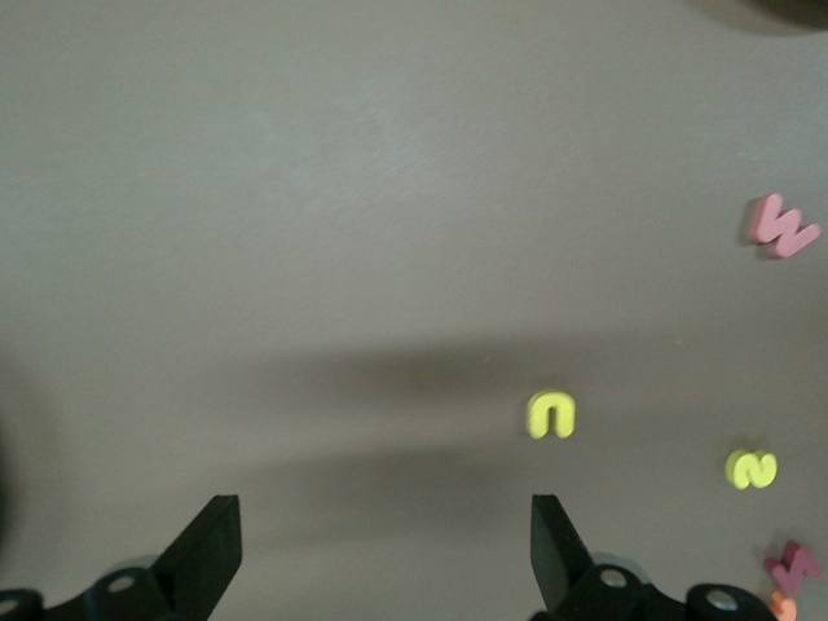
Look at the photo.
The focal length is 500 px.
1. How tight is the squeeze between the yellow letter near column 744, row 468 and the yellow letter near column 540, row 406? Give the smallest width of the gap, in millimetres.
Approximately 93mm.
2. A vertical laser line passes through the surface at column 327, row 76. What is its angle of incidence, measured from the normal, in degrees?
Approximately 0°.
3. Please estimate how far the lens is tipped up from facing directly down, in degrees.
Approximately 6°.
